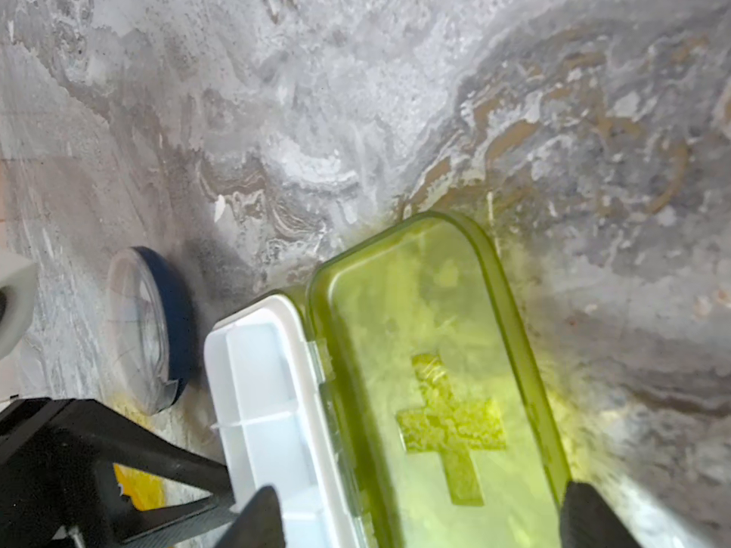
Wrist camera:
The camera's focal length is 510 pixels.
Camera-to-point (600,385) range? -> 10.3 centimetres
How much distance separates the camera from point (192,206)? -> 23.8 centimetres
how far apart point (600,385) and point (187,468) -> 16.8 centimetres
